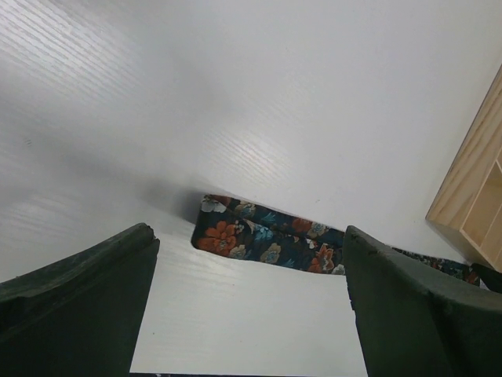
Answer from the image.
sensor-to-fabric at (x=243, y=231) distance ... 10 inches
